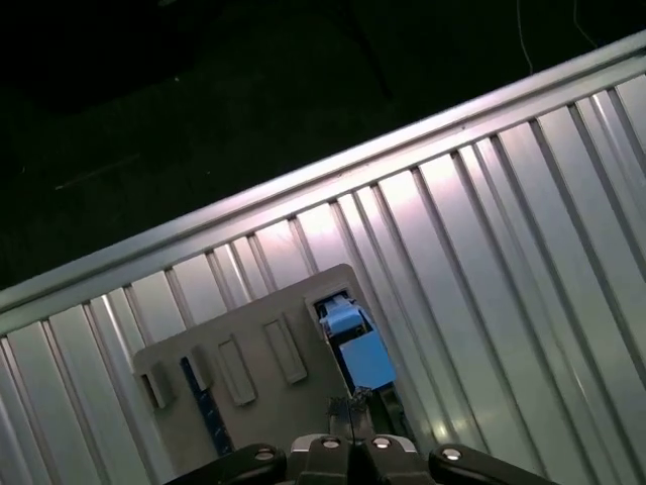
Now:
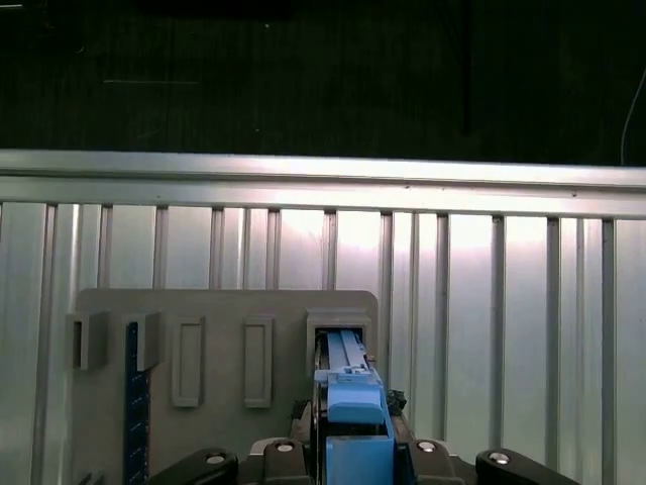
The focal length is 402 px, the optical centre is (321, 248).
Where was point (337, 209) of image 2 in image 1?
[296, 214]
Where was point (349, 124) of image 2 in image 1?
[285, 134]
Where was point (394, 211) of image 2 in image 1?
[337, 197]
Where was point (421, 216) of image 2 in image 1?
[359, 192]
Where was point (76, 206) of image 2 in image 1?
[104, 296]
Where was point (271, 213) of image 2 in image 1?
[249, 238]
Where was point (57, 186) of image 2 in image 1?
[82, 286]
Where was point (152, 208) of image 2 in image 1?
[161, 272]
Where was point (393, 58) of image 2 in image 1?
[297, 61]
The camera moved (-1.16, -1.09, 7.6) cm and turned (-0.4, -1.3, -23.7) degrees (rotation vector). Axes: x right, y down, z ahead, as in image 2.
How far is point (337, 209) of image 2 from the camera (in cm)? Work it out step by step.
Match in image 1: (296, 214)
Lens distortion: small
Corrected for the turn = (296, 214) rotated by (0.4, 1.3, 23.7) degrees = (321, 206)
Disparity in x = 321 - 337 = -16 px
Pixels from centre = 321 - 321 = 0 px
Depth = (focal length · move right - pixels from centre · move ahead) / disparity = (402 · (-1.16) - 0 · 7.6) / (-16) = (-466.32 - 0) / (-16) = -466.32 / (-16) = 29.1 cm
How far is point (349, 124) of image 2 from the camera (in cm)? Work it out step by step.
Match in image 1: (285, 134)
Lens distortion: small
Corrected for the turn = (285, 134) rotated by (0.4, 1.3, 23.7) degrees = (343, 128)
Disparity in x = 343 - 349 = -6 px, too small to triangulate
Depth ≈ 108.2 cm
